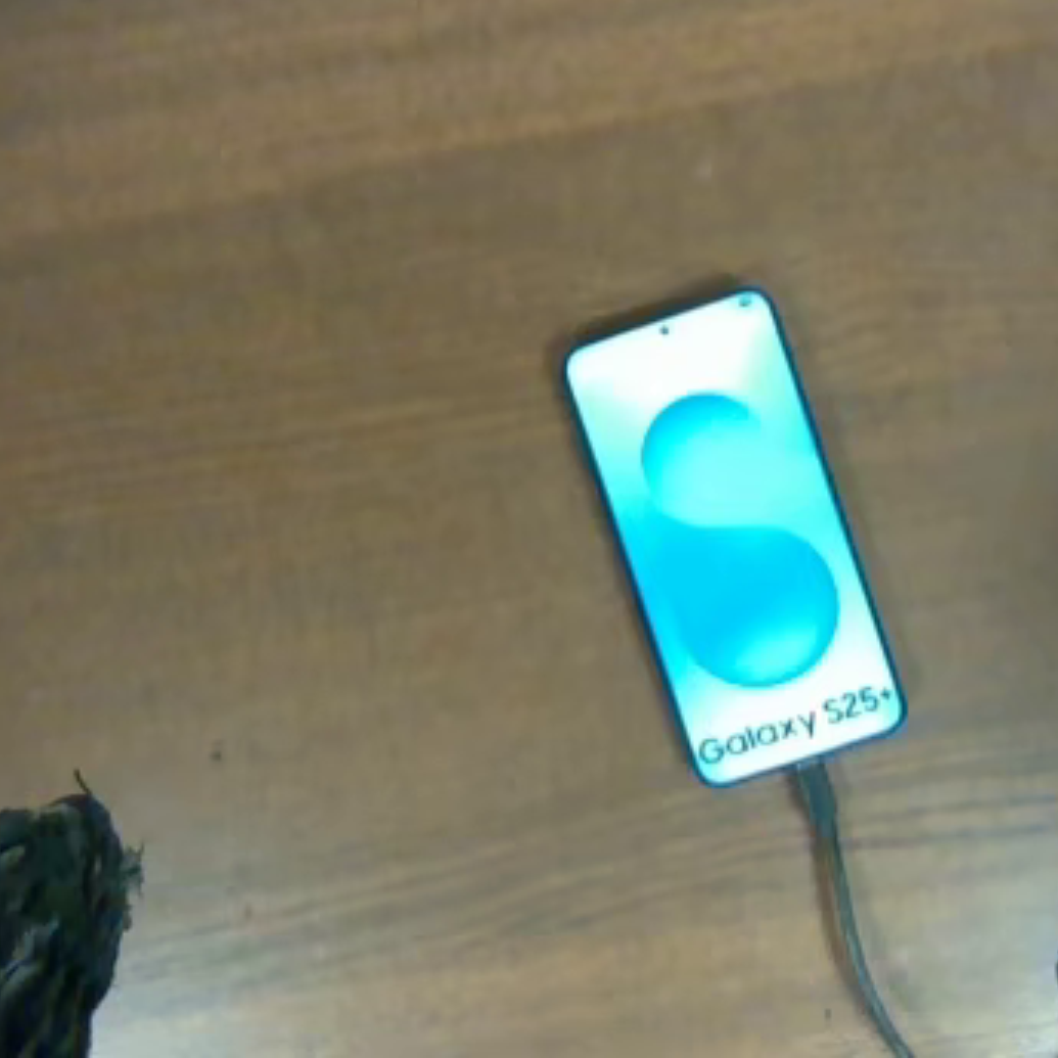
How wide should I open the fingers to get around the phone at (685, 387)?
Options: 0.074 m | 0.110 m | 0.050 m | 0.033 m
0.074 m
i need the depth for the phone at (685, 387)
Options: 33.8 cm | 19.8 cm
33.8 cm
